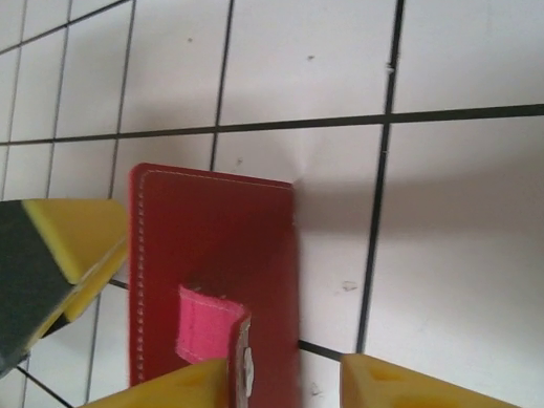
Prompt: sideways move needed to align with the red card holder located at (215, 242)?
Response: left 0.9 inches

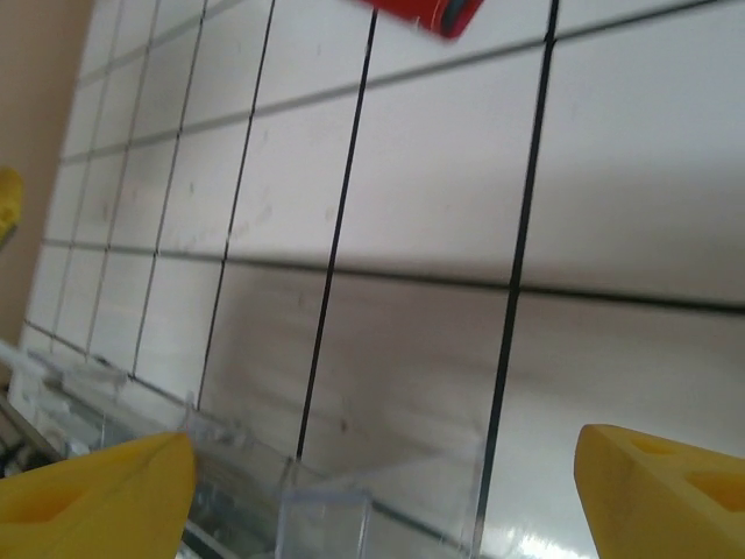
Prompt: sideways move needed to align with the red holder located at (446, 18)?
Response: right 1.2 inches

